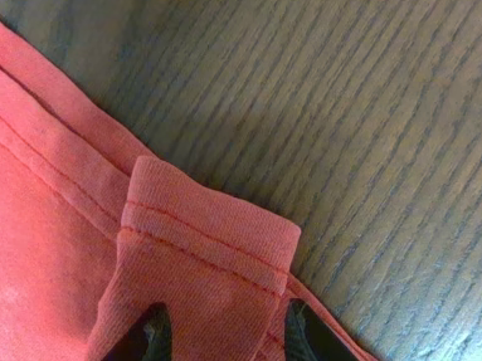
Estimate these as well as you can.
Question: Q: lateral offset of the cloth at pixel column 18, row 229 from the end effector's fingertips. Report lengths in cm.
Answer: 6.7 left

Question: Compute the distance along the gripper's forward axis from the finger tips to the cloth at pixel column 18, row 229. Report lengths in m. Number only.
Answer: 0.041

